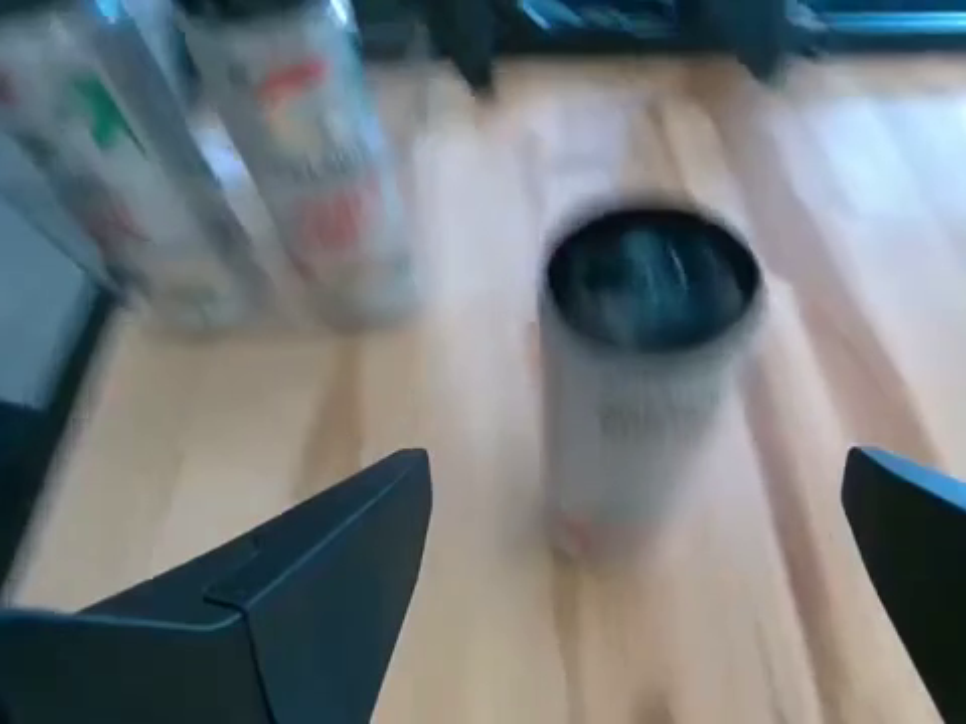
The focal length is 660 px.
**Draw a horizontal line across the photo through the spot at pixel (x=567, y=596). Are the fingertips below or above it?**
Above

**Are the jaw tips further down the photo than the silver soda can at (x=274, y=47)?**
Yes

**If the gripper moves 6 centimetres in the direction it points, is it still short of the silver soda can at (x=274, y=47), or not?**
Yes

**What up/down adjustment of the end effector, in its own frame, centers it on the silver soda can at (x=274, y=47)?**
7.8 centimetres up

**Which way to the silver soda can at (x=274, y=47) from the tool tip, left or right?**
Left

